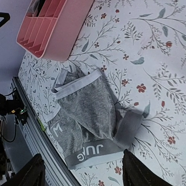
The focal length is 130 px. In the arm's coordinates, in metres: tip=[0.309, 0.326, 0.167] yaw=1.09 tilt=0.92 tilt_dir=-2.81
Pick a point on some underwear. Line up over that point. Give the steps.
Underwear: at (91, 112)
Going straight down, the gripper lands at: (145, 130)
Offset right in the picture ≈ -0.103 m
Offset up in the picture ≈ 0.034 m
Picture right, in the arm's axes = (cos(yaw), sin(yaw)) = (cos(1.09), sin(1.09)) = (0.462, 0.887)
Picture up, in the arm's axes = (-sin(yaw), cos(yaw)) = (-0.887, 0.462)
Move = offset right · picture right + offset up · picture up = -0.103 · (0.462, 0.887) + 0.034 · (-0.887, 0.462) = (-0.078, -0.076) m
New position = tip + move = (0.309, 0.326) + (-0.078, -0.076) = (0.231, 0.250) m
Distance to move = √((-0.078)² + (-0.076)²) = 0.109 m
Lined up before moving (within 0.02 m)? 0.109 ≥ 0.02, so no
